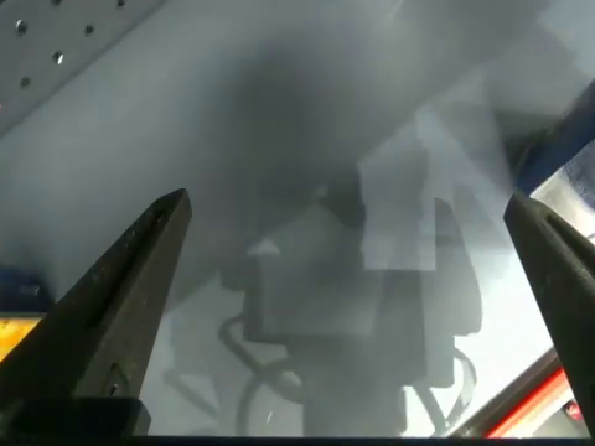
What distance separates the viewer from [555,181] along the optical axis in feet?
0.447

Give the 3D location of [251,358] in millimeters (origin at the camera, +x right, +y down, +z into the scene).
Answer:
(-21, 63, 187)

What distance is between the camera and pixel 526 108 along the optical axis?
0.615ft

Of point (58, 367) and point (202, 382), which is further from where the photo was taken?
point (202, 382)

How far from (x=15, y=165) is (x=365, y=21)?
0.212 m

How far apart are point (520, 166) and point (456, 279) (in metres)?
0.061

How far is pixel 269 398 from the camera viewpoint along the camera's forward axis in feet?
0.592

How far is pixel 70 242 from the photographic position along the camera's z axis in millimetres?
220

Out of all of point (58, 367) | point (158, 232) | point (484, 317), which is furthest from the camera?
point (484, 317)

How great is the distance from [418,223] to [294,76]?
0.102m

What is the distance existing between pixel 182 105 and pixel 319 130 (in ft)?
0.258

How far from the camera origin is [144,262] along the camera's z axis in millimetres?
94

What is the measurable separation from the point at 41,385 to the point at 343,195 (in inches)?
5.90

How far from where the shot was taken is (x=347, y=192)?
0.196m

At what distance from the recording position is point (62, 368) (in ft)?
0.227

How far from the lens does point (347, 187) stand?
0.196 metres

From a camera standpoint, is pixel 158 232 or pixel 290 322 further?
pixel 290 322

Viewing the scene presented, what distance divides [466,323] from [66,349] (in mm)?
153

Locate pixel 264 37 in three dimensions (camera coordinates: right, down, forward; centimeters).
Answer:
(-1.8, -10.3, 22.5)

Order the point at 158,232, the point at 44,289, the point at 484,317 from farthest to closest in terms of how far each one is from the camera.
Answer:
1. the point at 44,289
2. the point at 484,317
3. the point at 158,232

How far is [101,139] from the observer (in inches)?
9.08

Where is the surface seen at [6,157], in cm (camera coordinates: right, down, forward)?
(-16.7, -3.7, 23.7)
